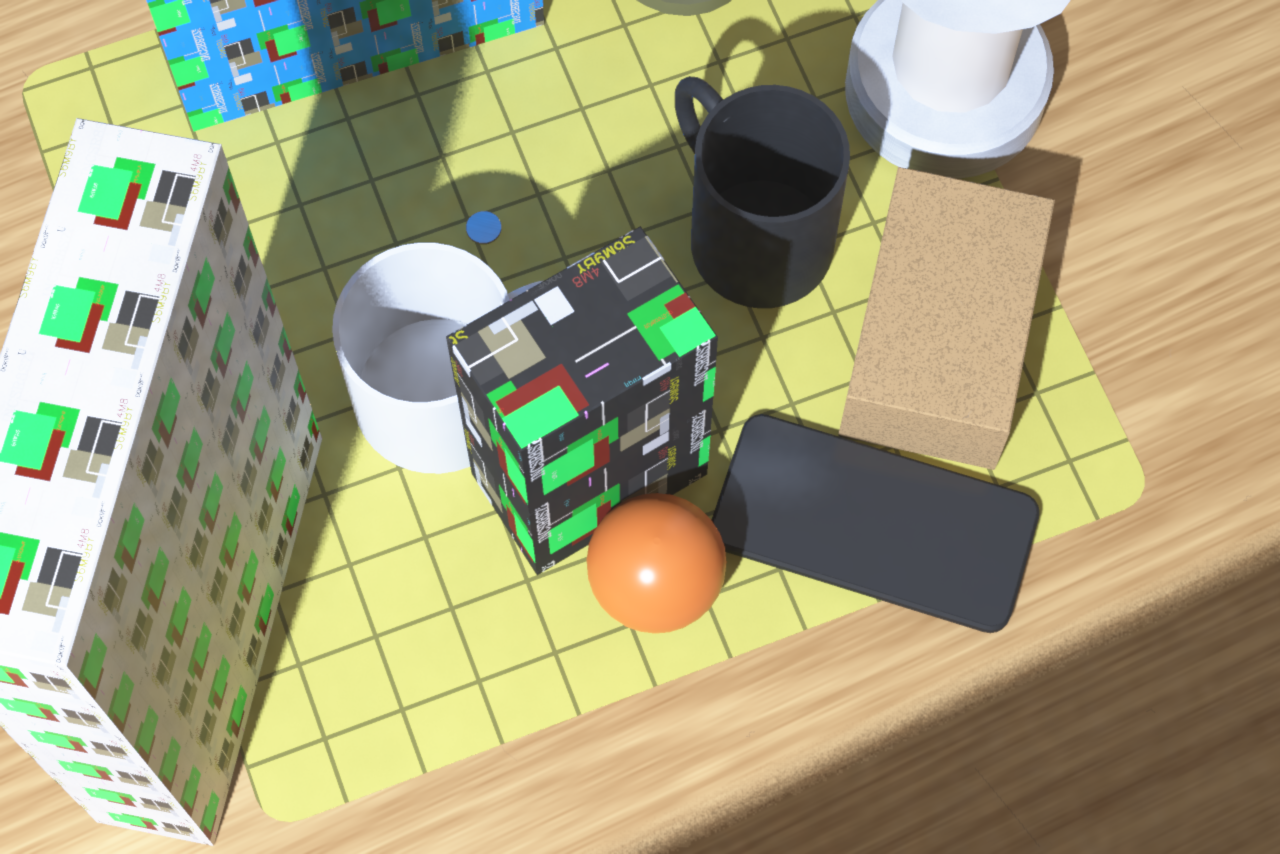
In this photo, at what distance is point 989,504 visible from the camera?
3.882 feet

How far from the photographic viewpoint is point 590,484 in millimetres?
1106

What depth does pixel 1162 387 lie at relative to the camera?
121.5 cm

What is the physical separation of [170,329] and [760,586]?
1.268ft

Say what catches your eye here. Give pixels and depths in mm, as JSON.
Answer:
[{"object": "mug", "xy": [767, 176], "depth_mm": 1248}, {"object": "coin", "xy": [483, 227], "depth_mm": 1245}]

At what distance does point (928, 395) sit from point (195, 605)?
14.52 inches

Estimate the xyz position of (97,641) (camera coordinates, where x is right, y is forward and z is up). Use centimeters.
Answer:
(-19.7, 87.1, -7.8)

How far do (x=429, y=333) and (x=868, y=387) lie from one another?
228 millimetres

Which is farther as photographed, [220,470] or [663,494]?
[663,494]

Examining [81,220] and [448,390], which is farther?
[448,390]

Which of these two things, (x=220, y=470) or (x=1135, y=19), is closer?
(x=220, y=470)

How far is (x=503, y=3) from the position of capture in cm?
125.7

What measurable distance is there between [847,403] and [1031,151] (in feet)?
0.649

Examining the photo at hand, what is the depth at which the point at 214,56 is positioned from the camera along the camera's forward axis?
120.8 cm

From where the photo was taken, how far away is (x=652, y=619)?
1.124m

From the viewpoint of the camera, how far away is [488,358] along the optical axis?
1032 millimetres

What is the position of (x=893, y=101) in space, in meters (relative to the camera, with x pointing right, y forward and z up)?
(0.130, 1.235, 0.167)

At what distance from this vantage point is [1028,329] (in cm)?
116.9
